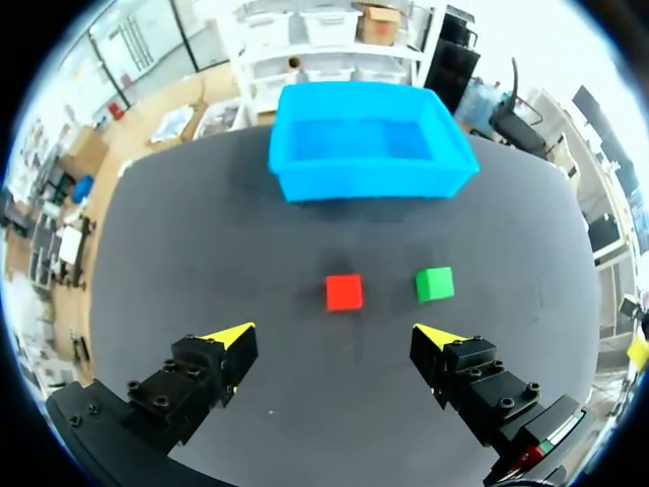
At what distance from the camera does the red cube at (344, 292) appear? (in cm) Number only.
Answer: 18.9
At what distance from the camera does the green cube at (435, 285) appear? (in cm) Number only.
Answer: 19.3
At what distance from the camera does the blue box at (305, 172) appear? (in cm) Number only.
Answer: 19.8
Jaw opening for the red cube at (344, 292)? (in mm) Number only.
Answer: 33
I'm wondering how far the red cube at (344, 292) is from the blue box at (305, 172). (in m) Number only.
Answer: 0.119
